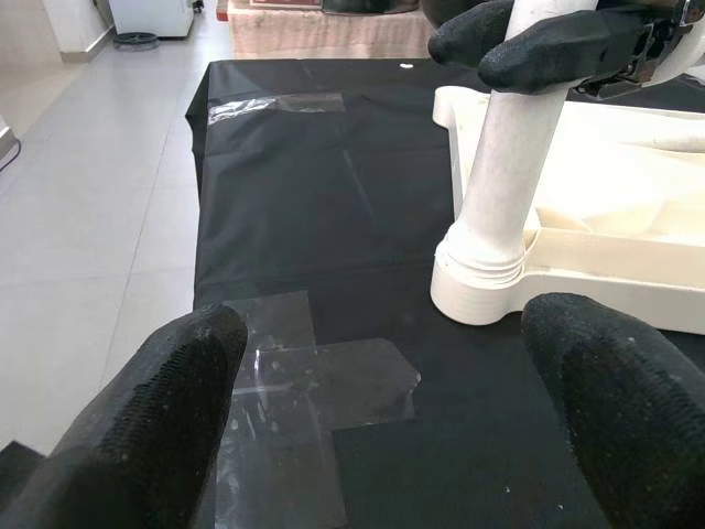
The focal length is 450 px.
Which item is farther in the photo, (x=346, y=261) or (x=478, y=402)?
(x=346, y=261)

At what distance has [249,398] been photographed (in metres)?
0.259

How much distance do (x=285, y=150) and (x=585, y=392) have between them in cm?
46.1

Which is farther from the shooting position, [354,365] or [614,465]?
[354,365]

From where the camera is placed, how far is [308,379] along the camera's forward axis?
0.271m

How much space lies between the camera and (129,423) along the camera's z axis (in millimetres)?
61

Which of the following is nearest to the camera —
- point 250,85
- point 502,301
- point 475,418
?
point 475,418

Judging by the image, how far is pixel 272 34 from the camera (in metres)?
1.138

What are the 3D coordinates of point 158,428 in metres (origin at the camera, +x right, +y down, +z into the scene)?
(-0.029, 0.024, 0.064)

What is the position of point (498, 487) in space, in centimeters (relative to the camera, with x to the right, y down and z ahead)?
(6.9, 11.3, 22.4)

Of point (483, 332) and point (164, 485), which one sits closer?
point (164, 485)

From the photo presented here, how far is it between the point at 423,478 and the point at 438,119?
18.16 inches

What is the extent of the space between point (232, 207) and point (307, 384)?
0.205 m

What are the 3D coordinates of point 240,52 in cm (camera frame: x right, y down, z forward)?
(-30.8, -54.2, 114.8)

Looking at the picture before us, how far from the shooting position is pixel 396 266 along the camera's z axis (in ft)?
1.165

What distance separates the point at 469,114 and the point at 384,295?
30.1 cm

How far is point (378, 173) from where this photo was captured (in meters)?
0.466

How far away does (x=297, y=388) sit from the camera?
266 millimetres

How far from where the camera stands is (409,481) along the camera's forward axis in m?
0.226

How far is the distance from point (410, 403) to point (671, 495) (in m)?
0.206

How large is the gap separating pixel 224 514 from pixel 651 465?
20.2cm

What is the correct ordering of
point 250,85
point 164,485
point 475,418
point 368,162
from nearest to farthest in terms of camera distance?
point 164,485
point 475,418
point 368,162
point 250,85

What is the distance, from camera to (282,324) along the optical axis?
0.304 meters
